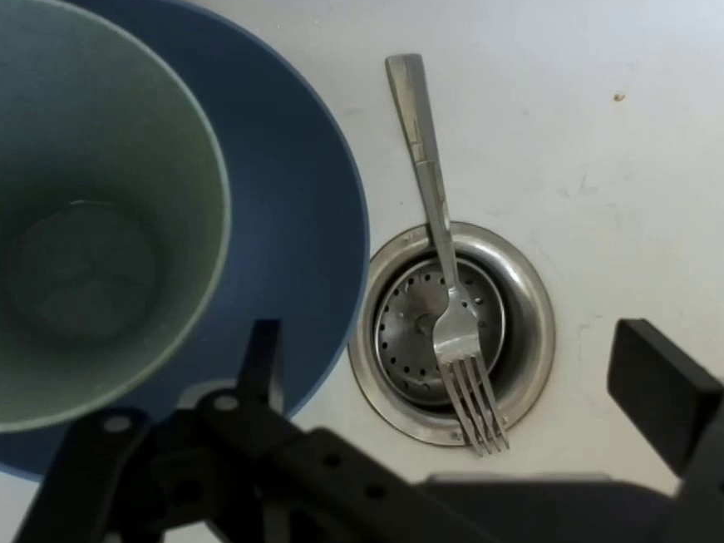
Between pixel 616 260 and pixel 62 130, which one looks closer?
pixel 62 130

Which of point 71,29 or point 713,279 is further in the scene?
point 713,279

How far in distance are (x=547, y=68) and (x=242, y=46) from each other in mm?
187

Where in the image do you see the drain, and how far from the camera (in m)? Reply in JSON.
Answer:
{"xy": [534, 335], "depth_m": 0.328}

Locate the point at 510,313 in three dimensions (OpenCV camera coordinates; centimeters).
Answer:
(7.9, 2.3, 32.9)

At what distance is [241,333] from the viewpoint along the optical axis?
270 mm

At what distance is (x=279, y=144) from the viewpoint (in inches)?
9.73

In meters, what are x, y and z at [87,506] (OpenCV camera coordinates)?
(-0.039, 0.034, 0.085)

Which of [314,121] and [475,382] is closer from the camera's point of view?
[314,121]

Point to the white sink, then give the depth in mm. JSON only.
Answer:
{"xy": [696, 177], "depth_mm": 356}

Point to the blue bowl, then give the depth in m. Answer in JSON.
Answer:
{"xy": [305, 243], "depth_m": 0.254}

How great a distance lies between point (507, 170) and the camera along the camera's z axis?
12.93 inches

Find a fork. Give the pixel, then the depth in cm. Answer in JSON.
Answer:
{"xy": [434, 193], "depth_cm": 31.7}

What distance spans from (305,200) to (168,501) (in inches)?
6.23

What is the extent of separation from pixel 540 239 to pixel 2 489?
279 millimetres

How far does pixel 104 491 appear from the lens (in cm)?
8.8

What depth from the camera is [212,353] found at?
0.883ft

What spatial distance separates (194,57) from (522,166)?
183 millimetres

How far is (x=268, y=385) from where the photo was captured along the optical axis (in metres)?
0.12

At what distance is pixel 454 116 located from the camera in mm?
322

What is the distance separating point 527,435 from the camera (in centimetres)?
31.9
